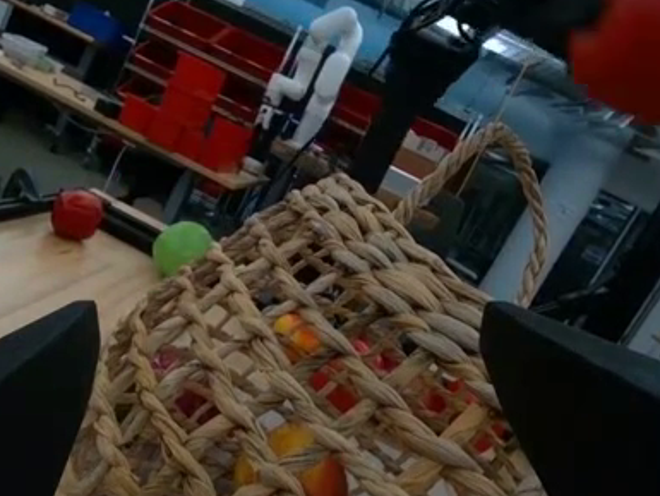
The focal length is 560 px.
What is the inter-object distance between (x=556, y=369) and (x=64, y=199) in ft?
2.218

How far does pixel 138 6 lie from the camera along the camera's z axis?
431.5 cm

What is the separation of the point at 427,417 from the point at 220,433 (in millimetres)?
63

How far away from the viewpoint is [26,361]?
0.073 meters

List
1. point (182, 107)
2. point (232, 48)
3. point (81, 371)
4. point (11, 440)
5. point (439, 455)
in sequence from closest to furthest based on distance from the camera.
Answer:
point (11, 440)
point (81, 371)
point (439, 455)
point (182, 107)
point (232, 48)

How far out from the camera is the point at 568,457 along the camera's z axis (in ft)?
0.295

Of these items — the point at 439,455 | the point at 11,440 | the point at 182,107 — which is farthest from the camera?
the point at 182,107

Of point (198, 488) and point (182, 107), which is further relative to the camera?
point (182, 107)

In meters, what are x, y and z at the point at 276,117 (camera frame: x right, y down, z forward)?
(-0.246, -0.587, 2.479)

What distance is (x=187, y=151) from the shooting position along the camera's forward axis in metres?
2.255

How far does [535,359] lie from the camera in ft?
0.314

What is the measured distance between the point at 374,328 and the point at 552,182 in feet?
16.890

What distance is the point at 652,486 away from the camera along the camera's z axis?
0.248 feet

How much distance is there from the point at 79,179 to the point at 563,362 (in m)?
3.733

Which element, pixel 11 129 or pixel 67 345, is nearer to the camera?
pixel 67 345

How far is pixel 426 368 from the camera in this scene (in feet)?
0.582

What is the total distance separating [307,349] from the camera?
190mm

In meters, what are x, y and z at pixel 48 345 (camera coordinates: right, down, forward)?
(-0.043, 0.015, 0.080)

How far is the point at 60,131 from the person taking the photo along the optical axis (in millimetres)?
3545

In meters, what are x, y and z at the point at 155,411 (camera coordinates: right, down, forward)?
(-0.058, 0.054, 0.179)

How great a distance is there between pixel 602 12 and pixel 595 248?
16.806 feet

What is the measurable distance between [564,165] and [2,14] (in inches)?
187.39
